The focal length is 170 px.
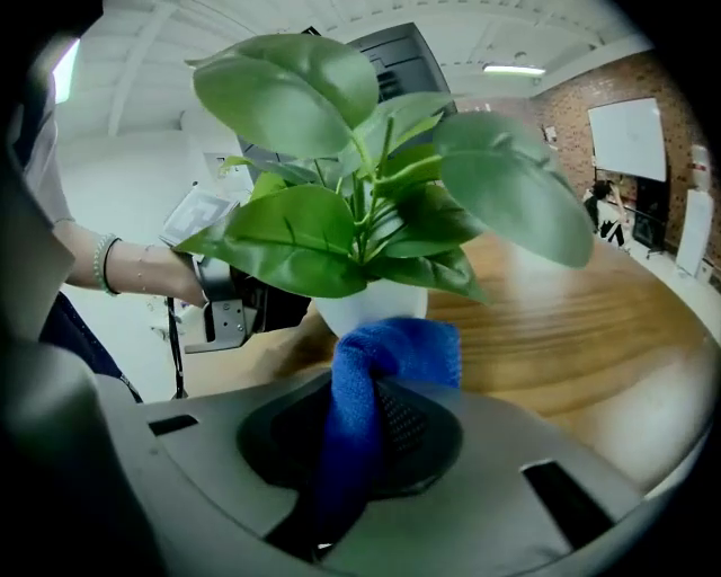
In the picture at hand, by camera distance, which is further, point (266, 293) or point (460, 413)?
point (266, 293)

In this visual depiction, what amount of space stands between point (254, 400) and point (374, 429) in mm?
65

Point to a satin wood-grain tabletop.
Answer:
(586,326)

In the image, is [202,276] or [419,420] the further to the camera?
[202,276]

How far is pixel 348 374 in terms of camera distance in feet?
0.297

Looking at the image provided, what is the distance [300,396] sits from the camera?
70 mm

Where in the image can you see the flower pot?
(379, 304)

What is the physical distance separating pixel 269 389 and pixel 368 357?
0.056 m

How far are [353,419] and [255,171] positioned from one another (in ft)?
4.232

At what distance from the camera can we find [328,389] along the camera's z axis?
0.088 meters

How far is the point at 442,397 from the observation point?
6.6 centimetres

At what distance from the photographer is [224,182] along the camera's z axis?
1534 millimetres

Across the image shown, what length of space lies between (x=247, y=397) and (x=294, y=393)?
0.022 meters

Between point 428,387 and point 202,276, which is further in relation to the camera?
point 202,276

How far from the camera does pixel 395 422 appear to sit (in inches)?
2.91

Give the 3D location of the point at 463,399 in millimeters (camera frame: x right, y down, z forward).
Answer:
(47, 51, 61)

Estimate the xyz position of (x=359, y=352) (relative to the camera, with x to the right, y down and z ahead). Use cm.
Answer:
(0.1, 3.8, 9.6)

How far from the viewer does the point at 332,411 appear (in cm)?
8.2

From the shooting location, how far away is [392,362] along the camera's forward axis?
0.099 m
